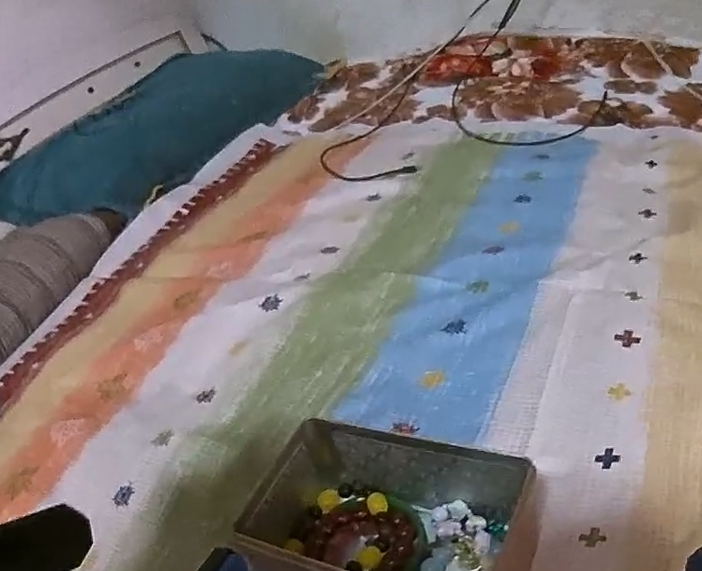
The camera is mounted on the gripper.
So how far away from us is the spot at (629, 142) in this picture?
around 27.3 in
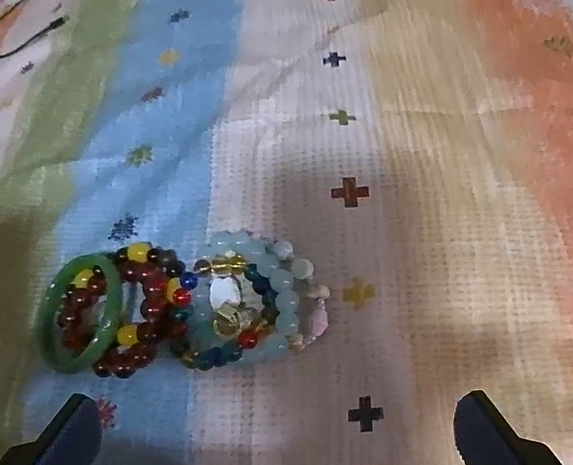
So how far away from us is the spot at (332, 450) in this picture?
around 7.0 in
